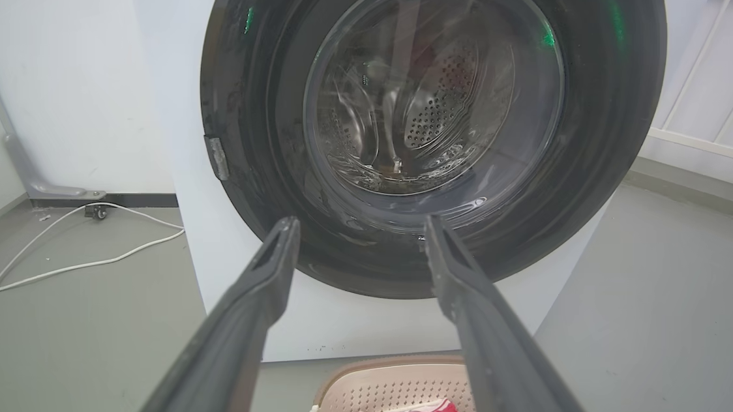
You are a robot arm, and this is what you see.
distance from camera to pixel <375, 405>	512 mm
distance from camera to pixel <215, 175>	349 mm
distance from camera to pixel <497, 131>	432 mm
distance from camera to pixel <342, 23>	322 mm
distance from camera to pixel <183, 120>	347 mm
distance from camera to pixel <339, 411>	475 mm
